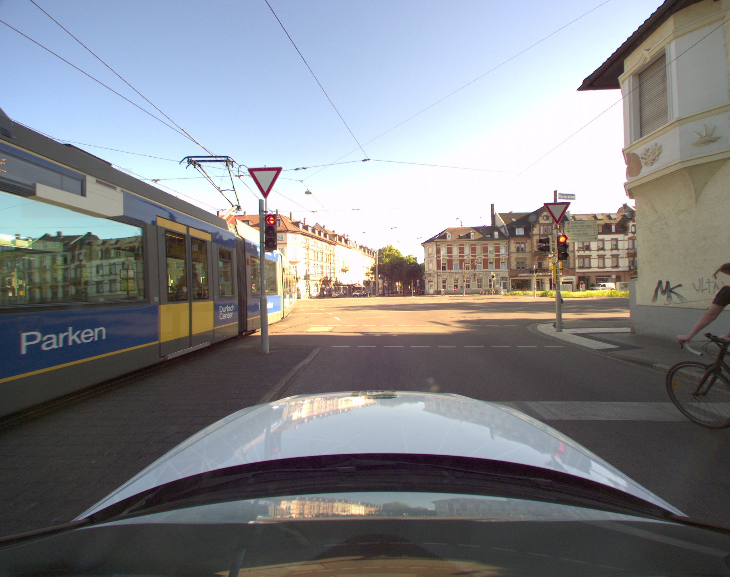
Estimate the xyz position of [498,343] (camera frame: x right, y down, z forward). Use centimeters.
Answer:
(349, 151, 745)

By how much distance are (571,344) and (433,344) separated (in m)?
3.64

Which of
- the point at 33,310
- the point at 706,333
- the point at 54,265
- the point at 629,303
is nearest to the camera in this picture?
the point at 33,310

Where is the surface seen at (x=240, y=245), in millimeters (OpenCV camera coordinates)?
(-3551, -1116, 7516)

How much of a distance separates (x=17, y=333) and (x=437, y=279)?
5759 cm

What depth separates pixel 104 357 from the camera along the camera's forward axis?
360 centimetres

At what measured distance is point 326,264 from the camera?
235ft

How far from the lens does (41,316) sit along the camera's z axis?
2.94 meters

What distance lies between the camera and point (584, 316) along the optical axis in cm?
1314

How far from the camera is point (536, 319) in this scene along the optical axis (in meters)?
12.2

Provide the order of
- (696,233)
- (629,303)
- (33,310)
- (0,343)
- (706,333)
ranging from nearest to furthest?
(0,343) → (33,310) → (706,333) → (696,233) → (629,303)

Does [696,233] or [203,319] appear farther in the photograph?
[696,233]

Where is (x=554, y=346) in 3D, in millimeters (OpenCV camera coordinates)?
(4724, 1496, 6978)

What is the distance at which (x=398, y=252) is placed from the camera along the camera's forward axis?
70467mm

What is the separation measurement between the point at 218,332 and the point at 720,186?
1123 centimetres

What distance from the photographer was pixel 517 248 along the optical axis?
57230mm

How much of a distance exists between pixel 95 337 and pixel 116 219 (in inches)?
65.9

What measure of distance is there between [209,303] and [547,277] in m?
64.6

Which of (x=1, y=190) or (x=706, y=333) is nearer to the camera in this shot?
(x=1, y=190)

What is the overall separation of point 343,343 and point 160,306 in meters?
4.22

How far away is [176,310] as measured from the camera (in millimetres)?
4936

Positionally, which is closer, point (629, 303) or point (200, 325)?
point (200, 325)

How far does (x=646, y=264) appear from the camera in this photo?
23.9 ft
